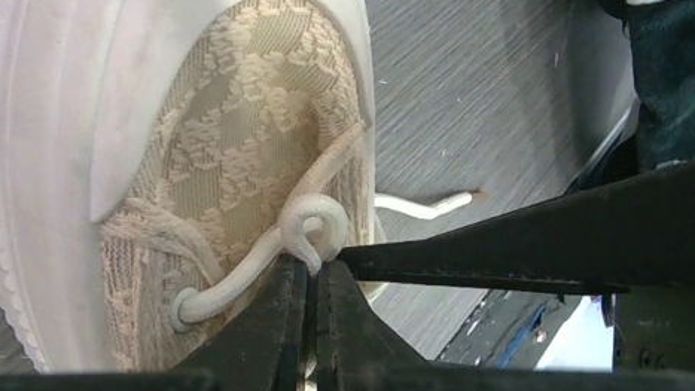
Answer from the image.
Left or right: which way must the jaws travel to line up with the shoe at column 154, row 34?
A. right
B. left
B.

